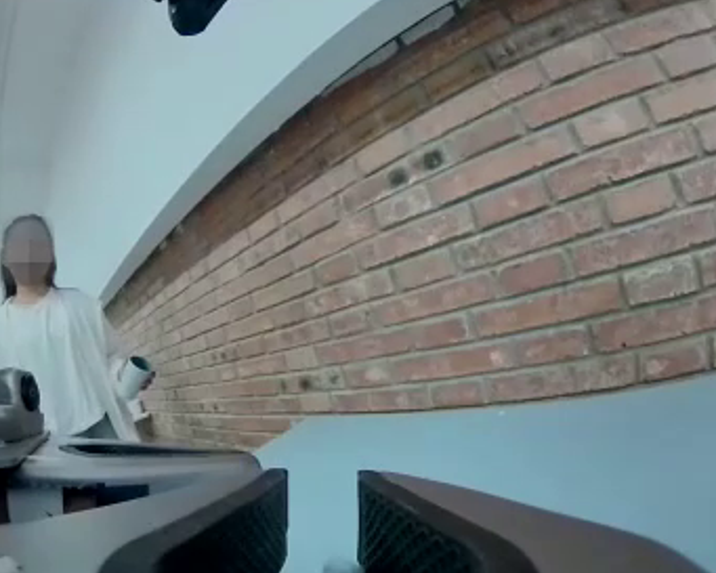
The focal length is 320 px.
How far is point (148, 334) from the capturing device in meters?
1.268

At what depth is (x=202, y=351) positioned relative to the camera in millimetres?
996

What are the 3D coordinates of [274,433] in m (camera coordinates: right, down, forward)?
(-0.237, 0.423, 0.832)

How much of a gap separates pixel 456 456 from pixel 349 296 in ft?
1.172

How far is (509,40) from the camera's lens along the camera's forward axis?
0.418m

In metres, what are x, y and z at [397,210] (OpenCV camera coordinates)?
(0.072, -0.135, 0.563)

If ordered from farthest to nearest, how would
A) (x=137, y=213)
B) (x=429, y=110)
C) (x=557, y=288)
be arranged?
(x=137, y=213) → (x=429, y=110) → (x=557, y=288)

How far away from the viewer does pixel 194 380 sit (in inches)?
41.58

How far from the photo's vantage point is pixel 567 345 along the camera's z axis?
1.427 feet

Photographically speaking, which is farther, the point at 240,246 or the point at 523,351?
the point at 240,246

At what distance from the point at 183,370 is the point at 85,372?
0.398m

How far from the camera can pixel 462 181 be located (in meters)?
0.496

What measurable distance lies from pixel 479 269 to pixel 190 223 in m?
0.875

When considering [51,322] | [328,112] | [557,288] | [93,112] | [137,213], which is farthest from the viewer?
[93,112]

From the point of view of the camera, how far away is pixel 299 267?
0.706 metres

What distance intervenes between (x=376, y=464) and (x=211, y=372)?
0.752m

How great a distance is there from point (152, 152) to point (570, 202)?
1.015 m

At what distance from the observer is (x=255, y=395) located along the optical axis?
85.7 cm

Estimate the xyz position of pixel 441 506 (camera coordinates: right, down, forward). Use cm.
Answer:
(2.4, 5.9, 7.5)

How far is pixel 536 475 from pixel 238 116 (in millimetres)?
757

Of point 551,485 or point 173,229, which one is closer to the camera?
point 551,485

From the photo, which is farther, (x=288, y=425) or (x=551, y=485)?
(x=288, y=425)

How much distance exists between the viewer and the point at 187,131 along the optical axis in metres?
0.671
